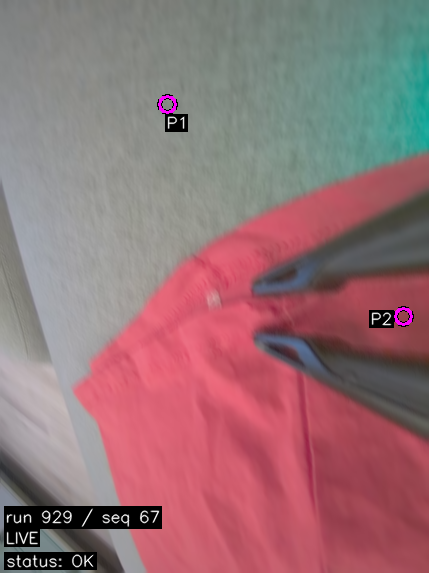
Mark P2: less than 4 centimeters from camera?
no
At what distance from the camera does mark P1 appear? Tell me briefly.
Depth: 11.2 centimeters.
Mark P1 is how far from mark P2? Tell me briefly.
approx 10.7 centimeters
